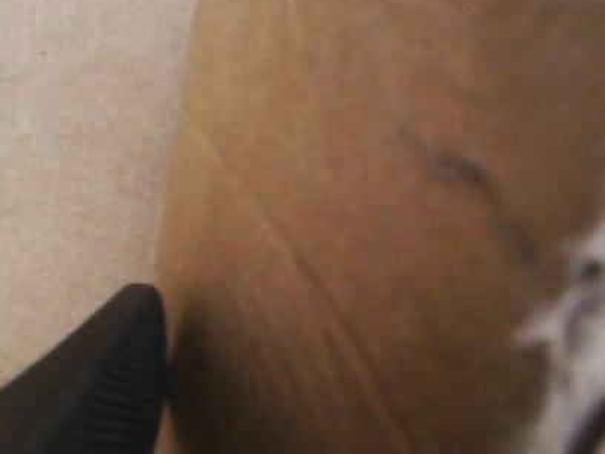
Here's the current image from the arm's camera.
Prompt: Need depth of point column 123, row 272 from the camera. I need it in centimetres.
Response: I'd estimate 16.2 cm.

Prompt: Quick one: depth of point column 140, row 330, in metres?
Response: 0.107 m or so.

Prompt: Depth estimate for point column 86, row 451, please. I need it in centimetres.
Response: Somewhere near 9.0 cm.

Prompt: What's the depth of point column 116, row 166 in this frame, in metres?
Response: I'd say 0.155 m.

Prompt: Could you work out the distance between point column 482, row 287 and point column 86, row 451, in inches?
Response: My estimate is 2.0 in.

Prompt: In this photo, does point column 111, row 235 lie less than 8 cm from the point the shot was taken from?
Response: no

